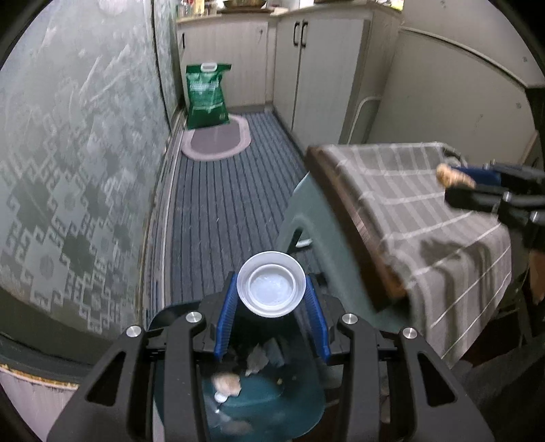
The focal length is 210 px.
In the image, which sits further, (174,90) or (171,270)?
(174,90)

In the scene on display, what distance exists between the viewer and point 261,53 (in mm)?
961

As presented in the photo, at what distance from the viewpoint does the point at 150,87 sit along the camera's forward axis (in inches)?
21.32

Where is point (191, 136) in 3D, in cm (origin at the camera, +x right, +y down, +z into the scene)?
(-45.3, -51.2, 107.2)

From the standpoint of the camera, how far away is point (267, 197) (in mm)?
806

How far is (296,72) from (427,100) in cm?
70.0

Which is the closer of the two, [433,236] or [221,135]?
[433,236]

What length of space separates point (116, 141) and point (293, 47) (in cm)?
89.3

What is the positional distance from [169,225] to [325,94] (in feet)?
2.342

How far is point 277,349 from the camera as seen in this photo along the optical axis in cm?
43.3

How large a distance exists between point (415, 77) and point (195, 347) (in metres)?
0.575

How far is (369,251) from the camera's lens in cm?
13.7

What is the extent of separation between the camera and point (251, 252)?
0.656 metres

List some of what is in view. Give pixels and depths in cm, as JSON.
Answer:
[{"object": "checked tablecloth", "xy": [419, 211], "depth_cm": 18.0}]

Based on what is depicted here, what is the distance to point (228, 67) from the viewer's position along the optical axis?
3.251ft

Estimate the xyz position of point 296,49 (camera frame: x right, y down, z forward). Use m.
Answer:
(0.121, -0.822, 0.713)

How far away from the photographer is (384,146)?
218 mm

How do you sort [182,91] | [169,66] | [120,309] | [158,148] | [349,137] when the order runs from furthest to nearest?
[182,91]
[169,66]
[158,148]
[349,137]
[120,309]
